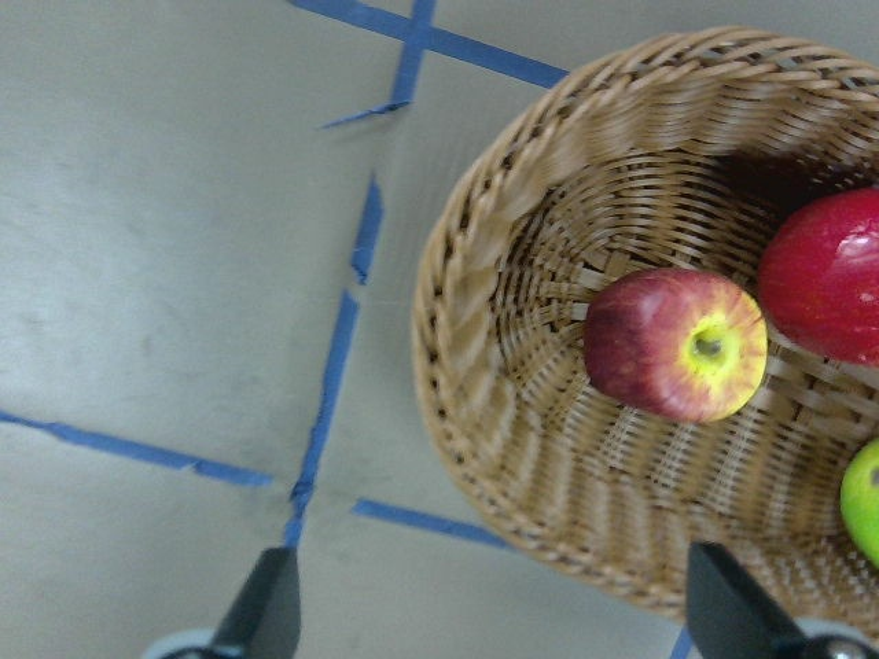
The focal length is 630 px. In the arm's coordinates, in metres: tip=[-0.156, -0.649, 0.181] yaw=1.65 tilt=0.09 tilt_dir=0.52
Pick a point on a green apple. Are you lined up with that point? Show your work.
Green apple: pixel (859, 493)
Where the gripper would land: (461, 422)
Offset right in the picture ≈ 0.202 m
Offset up in the picture ≈ -0.055 m
Picture right, in the arm's axes = (cos(yaw), sin(yaw)) = (cos(1.65), sin(1.65)) = (-0.079, 0.997)
Picture up, in the arm's axes = (-sin(yaw), cos(yaw)) = (-0.997, -0.079)
Move = offset right × picture right + offset up × picture up = 0.202 × (-0.079, 0.997) + (-0.055) × (-0.997, -0.079) = (0.039, 0.206) m
New position = tip + move = (-0.156, -0.649) + (0.039, 0.206) = (-0.117, -0.443) m
Length of the move = √(0.039² + 0.206²) = 0.210 m
Lined up (within 0.02 m)? 0.210 ≥ 0.02, so no
